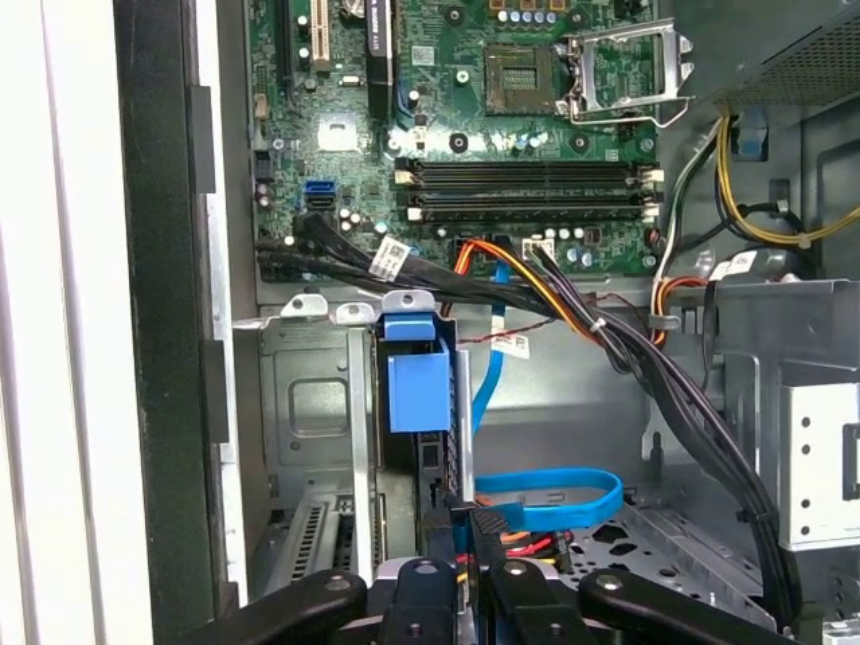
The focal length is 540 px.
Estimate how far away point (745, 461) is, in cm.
23.0
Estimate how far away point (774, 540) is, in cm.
21.7
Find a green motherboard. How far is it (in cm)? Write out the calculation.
Position in the image: (479, 74)
Opposite edges: (254, 137), (655, 137)
Size in the image = 655 - 254 = 401 px
Physical size ≈ 24.2 cm
Depth = focal length · physical size / size in the image = 540 · 24.2 / 401 = 32.6 cm
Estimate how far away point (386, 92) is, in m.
0.254
